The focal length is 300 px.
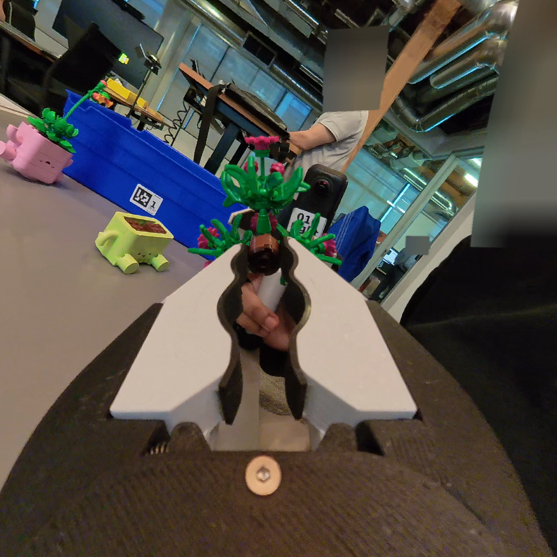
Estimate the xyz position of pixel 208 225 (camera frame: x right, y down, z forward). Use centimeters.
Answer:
(-10.7, -8.2, 44.4)

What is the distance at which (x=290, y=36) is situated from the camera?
14.094 feet

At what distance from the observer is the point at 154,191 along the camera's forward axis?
42.3 cm

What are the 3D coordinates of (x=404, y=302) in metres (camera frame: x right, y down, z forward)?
(1.256, 0.230, 3.034)

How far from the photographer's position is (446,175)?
12.201 feet

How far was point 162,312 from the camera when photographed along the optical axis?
89 millimetres

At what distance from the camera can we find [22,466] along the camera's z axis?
55 millimetres

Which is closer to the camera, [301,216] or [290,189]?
[290,189]

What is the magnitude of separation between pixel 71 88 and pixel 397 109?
3449 millimetres

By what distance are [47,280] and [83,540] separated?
0.229 m

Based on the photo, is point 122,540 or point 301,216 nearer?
point 122,540

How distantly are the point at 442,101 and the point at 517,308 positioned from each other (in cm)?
410.7

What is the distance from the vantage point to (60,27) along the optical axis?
14.212 feet

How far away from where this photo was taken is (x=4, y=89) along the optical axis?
162.0cm

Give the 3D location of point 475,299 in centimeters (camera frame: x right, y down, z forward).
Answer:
(18.4, 1.9, 28.7)

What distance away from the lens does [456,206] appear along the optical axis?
4.595 m

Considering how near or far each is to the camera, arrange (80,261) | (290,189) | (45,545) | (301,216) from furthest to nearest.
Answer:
1. (301,216)
2. (80,261)
3. (290,189)
4. (45,545)

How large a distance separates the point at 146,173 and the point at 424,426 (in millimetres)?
449

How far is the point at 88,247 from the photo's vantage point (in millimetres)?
288

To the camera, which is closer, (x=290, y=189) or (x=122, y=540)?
(x=122, y=540)

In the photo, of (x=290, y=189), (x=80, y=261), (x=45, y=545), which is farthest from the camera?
(x=80, y=261)

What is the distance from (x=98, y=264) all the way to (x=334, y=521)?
0.294 meters

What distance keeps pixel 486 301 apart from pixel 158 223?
0.341 meters
